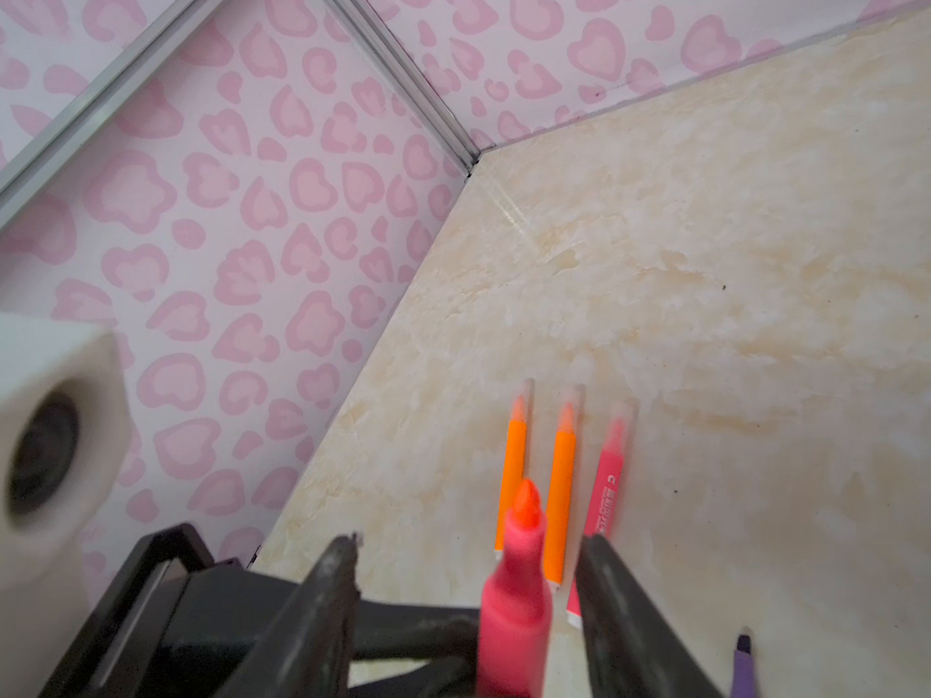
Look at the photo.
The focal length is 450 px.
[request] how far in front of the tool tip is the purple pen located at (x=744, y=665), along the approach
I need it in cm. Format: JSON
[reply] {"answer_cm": 5.5}
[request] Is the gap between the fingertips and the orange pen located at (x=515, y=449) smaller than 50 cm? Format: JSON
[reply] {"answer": true}
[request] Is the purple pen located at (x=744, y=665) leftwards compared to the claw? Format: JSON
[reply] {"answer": false}
